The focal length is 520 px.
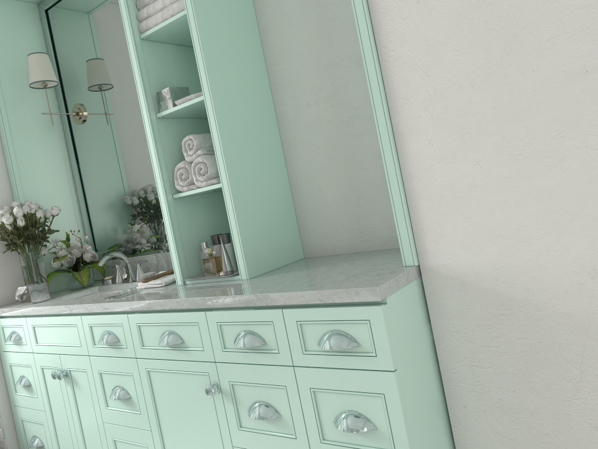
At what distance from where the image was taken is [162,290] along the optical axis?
8.31 feet

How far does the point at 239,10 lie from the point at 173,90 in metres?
0.51

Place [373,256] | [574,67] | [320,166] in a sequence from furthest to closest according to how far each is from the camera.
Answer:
[320,166], [373,256], [574,67]

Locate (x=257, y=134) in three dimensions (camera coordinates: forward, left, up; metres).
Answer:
(2.53, 0.20, 0.33)

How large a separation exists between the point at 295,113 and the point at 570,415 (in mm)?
1713

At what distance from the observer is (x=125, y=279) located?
3259mm

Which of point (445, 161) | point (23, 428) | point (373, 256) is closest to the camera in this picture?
point (445, 161)

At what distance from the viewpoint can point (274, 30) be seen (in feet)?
8.54

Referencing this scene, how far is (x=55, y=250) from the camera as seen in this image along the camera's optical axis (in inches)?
143

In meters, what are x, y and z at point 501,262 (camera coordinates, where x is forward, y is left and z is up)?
(1.68, -0.66, -0.19)

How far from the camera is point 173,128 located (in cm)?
269

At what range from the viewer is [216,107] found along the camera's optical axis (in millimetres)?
2325

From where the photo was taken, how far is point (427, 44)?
1730mm

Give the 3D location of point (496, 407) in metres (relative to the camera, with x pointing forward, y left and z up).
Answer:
(1.76, -0.67, -0.69)

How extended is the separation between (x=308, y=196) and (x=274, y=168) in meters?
0.22

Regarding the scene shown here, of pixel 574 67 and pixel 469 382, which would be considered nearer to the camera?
pixel 574 67

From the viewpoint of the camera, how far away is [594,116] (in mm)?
1477

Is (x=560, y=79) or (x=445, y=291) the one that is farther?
(x=445, y=291)

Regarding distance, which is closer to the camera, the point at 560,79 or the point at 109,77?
the point at 560,79

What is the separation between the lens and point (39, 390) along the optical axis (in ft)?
9.96

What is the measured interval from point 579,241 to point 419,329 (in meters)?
0.59

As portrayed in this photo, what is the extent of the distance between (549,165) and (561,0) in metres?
0.47

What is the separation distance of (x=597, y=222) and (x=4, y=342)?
3.31 meters
